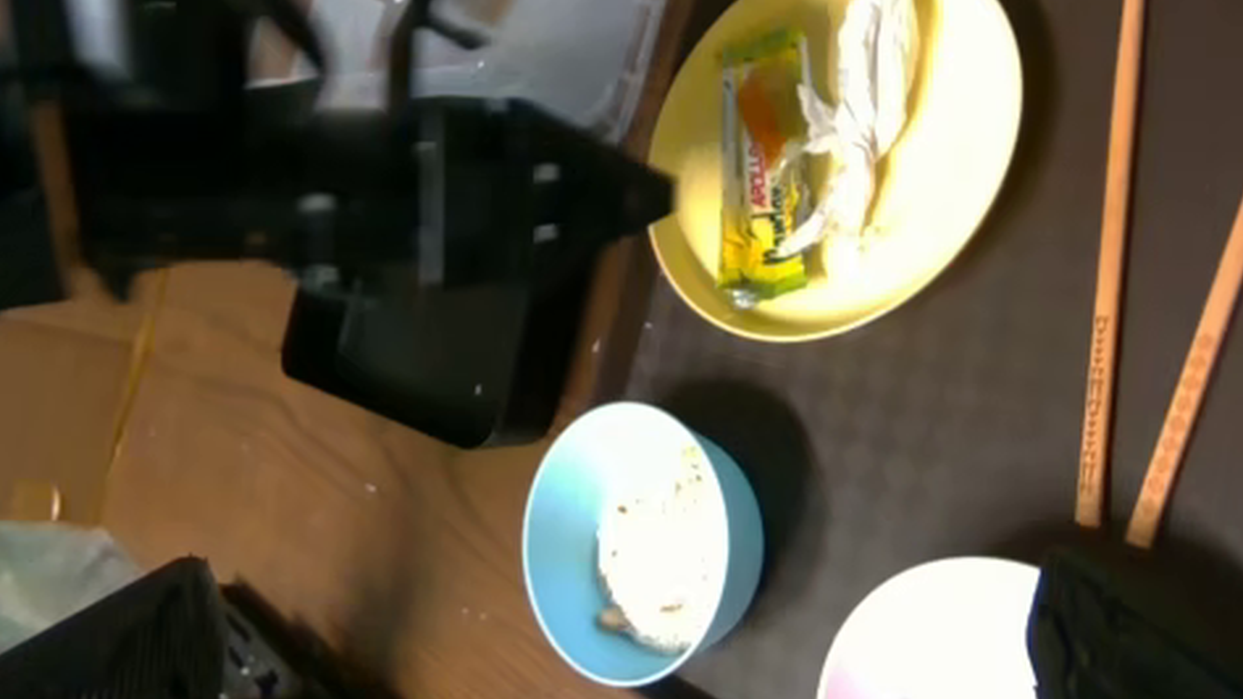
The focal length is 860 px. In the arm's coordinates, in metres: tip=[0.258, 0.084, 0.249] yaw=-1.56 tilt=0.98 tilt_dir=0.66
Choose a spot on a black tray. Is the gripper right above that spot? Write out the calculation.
Black tray: pixel (894, 427)
Spot straight below the gripper: (1141, 598)
Error right in the image ~ -0.078 m
Error up in the image ~ 0.064 m
Image right, in the arm's axes = (cos(yaw), sin(yaw)) = (cos(-1.56), sin(-1.56)) = (0.011, -1.000)
Image up, in the arm's axes = (-sin(yaw), cos(yaw)) = (1.000, 0.011)
Move = error right * image right + error up * image up = -0.078 * (0.011, -1.000) + 0.064 * (1.000, 0.011) = (0.063, 0.079) m
New position = tip + move = (0.258, 0.084) + (0.063, 0.079) = (0.321, 0.163) m
Distance to move = sqrt(0.063**2 + 0.079**2) = 0.101 m
Lined up (within 0.02 m)? 0.101 >= 0.02, so no
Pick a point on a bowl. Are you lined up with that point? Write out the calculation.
Bowl: pixel (621, 448)
Spot straight below the gripper: (1141, 598)
Error right in the image ~ -0.205 m
Error up in the image ~ 0.064 m
Image right, in the arm's axes = (cos(yaw), sin(yaw)) = (cos(-1.56), sin(-1.56)) = (0.011, -1.000)
Image up, in the arm's axes = (-sin(yaw), cos(yaw)) = (1.000, 0.011)
Move = error right * image right + error up * image up = -0.205 * (0.011, -1.000) + 0.064 * (1.000, 0.011) = (0.062, 0.206) m
New position = tip + move = (0.258, 0.084) + (0.062, 0.206) = (0.320, 0.290) m
Distance to move = sqrt(0.062**2 + 0.206**2) = 0.215 m
Lined up (within 0.02 m)? 0.215 >= 0.02, so no
